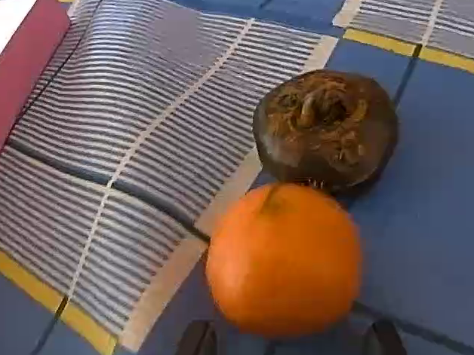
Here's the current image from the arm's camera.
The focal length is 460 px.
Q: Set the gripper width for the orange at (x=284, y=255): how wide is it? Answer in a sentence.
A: It's about 1.5 in across.
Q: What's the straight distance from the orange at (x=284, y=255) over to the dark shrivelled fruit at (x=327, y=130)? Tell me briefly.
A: Approximately 2.0 in.
